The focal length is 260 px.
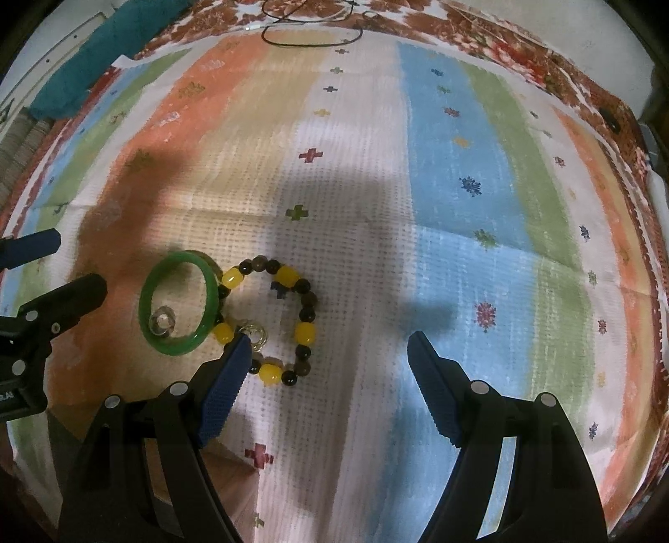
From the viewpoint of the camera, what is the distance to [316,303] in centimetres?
15.8

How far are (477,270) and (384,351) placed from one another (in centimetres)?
9.0

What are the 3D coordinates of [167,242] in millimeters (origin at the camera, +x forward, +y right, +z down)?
(168, -128, -24)

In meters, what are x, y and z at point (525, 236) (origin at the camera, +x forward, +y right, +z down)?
(0.180, 0.170, -0.033)

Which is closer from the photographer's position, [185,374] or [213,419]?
[213,419]

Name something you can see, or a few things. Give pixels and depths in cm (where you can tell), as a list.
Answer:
- striped patterned cloth [460,166]: 20.0 cm
- sparkly ring [256,328]
- teal cloth [84,62]
- silver ring [162,320]
- green bangle [208,277]
- white cable [255,27]

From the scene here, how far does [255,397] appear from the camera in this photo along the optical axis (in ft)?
0.459

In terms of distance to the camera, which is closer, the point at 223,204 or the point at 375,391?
the point at 375,391

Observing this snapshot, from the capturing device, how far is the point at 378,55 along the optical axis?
0.269m

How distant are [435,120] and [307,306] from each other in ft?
0.746

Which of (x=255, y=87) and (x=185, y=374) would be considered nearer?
(x=185, y=374)

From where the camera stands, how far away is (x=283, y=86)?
0.758 feet

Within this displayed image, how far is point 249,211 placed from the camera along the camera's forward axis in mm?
179

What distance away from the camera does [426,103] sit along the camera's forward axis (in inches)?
9.10

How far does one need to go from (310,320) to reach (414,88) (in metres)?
0.290

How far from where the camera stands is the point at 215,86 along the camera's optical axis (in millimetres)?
234

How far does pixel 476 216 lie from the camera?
0.595 ft

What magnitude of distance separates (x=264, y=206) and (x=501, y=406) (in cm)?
18.2
